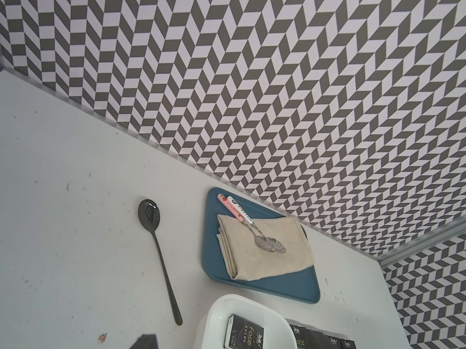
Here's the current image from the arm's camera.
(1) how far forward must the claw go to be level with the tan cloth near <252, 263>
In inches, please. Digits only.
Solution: 12.0
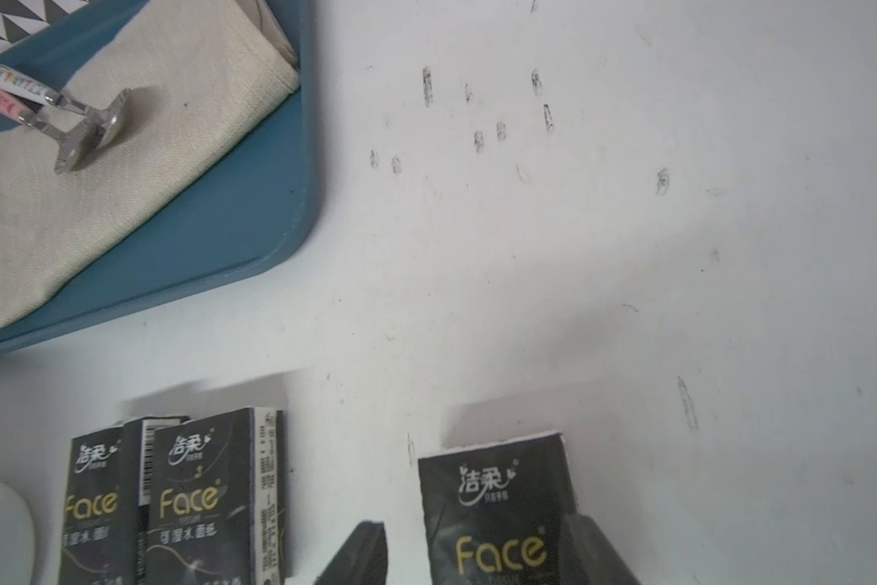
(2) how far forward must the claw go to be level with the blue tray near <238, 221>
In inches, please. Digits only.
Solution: 4.8
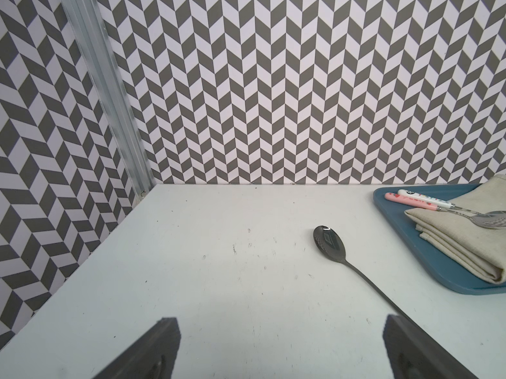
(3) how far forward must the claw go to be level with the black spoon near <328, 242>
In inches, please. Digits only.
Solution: 6.6
